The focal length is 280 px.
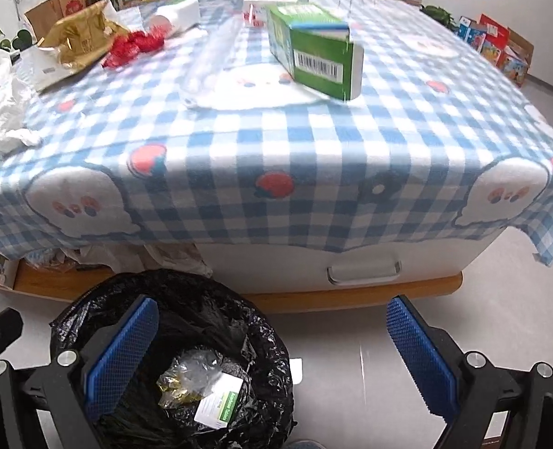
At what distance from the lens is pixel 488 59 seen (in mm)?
1325

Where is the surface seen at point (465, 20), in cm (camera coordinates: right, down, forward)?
(130.0, -138.7, 123.5)

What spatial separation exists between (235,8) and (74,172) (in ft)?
1.267

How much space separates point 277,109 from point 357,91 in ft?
0.186

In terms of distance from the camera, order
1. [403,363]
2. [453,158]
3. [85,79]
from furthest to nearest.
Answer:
[403,363] > [85,79] > [453,158]

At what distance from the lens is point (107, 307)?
31.2cm

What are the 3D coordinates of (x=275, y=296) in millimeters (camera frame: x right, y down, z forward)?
(-1, 106, 408)

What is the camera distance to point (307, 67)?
17.9 cm

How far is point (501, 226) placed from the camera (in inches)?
8.72

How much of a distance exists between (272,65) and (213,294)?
0.253 metres

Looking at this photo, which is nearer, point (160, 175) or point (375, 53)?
point (160, 175)

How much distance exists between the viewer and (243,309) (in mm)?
307

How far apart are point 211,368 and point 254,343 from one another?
244 mm

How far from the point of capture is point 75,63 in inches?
8.81

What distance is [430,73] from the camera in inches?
9.12

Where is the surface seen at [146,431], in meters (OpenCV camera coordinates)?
(-0.198, 0.317, 0.315)

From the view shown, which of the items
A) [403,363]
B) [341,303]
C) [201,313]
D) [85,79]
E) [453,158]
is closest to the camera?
[453,158]

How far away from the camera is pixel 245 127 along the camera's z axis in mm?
169

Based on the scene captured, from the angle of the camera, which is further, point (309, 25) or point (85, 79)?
point (85, 79)

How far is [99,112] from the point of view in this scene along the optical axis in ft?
0.627

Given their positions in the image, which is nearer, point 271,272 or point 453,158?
point 453,158

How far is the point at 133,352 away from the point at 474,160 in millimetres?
221

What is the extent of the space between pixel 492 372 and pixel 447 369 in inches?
0.58
